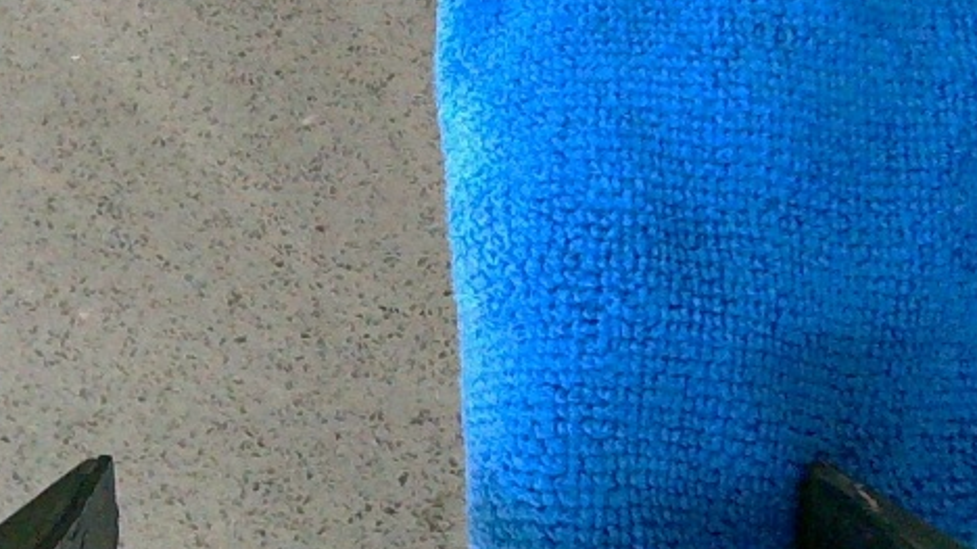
(1) Gripper needs to face the bright blue fuzzy towel at (737, 30). What's the shift across and up/down? Tell me briefly.
Solution: That's 1.6 inches to the right and 1.9 inches up.
(2) how far forward must the claw go to be level with the bright blue fuzzy towel at (737, 30)
Tell me briefly.
Solution: Approximately 1.5 inches.
